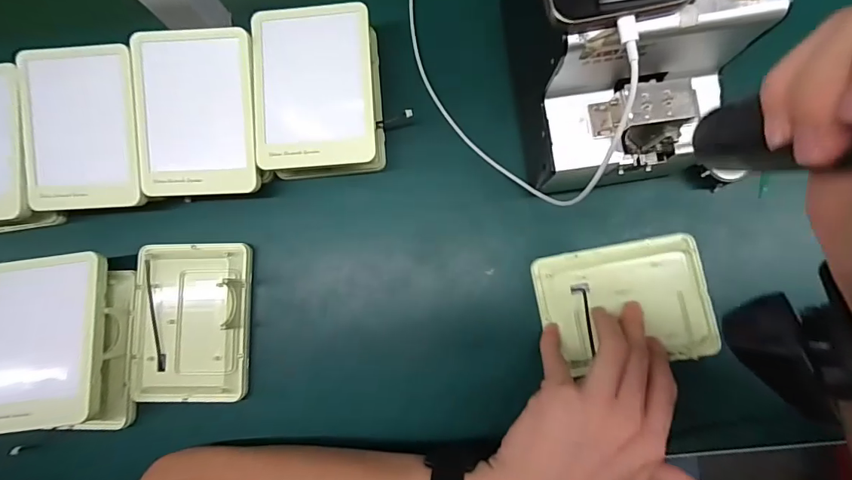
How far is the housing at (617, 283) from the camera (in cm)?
34.5
